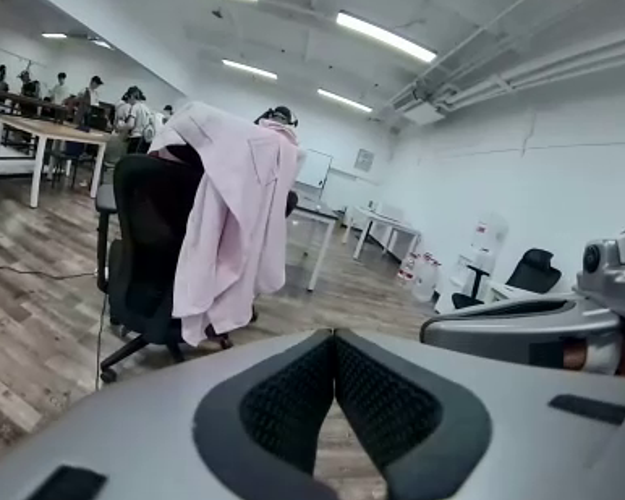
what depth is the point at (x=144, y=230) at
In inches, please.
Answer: About 22.9 inches from the camera.
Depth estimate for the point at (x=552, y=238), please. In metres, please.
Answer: Approximately 1.670 metres.
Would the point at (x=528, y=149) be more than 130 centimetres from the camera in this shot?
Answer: Yep
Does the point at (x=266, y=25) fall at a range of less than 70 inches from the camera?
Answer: Nope
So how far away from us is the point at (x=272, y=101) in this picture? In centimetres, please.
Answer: The camera is 507.9 centimetres from the point at (x=272, y=101).
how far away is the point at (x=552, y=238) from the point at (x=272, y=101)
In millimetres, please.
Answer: Just about 5817 millimetres.
